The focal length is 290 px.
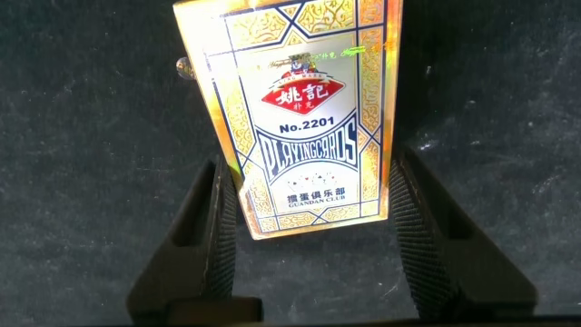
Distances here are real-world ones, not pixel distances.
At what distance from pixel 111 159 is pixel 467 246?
13.0 cm

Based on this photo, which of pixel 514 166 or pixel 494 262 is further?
pixel 514 166

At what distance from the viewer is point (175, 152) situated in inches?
4.74

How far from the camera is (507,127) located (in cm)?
12.4

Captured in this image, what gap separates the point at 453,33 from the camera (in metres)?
0.101

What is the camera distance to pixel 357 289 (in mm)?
185

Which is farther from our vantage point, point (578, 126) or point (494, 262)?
point (578, 126)

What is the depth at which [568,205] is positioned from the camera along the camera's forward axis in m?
0.156

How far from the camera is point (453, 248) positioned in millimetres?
79

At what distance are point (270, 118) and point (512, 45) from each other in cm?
9.1

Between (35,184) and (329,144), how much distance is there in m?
0.125

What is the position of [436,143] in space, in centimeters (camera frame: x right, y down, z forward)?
(6.6, -0.8, 12.7)

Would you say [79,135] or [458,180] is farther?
[458,180]

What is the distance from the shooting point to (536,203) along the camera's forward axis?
0.153 metres

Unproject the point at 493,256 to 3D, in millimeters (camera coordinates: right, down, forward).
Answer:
(54, 24, 76)

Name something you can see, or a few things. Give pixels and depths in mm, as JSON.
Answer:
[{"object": "cream playing-card box", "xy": [304, 118], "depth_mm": 98}]

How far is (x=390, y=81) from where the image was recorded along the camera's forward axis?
3.70 inches

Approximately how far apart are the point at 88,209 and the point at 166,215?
1.36 inches
